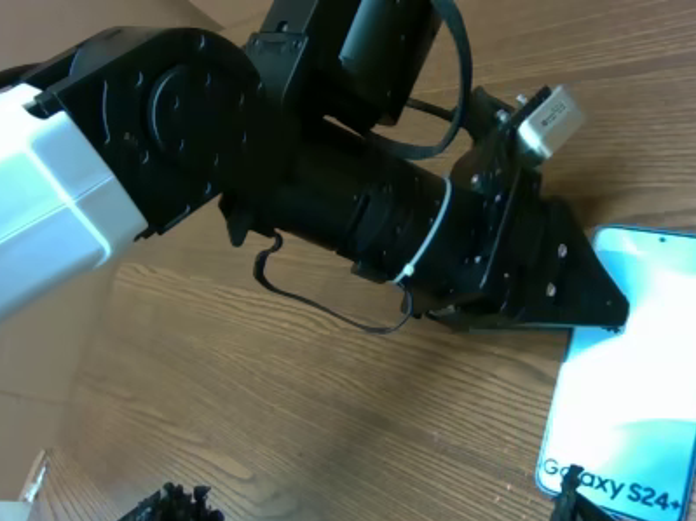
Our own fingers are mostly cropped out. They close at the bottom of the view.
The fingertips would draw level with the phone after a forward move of 0.197 metres.
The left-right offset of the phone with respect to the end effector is 0.140 metres right.
